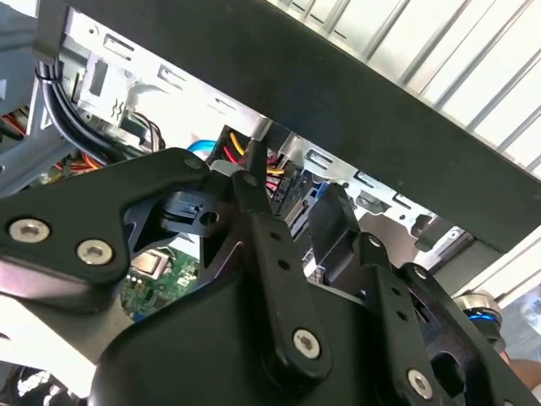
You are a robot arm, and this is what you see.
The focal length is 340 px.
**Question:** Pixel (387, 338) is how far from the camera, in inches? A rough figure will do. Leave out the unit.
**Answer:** 3

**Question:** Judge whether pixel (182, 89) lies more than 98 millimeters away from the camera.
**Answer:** Yes.

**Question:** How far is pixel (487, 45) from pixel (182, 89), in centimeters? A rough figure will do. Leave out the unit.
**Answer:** 27

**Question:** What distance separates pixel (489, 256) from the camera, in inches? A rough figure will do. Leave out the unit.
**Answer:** 6

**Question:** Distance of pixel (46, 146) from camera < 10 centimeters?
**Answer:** No.

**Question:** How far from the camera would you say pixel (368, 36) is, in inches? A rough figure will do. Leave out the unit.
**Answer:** 11

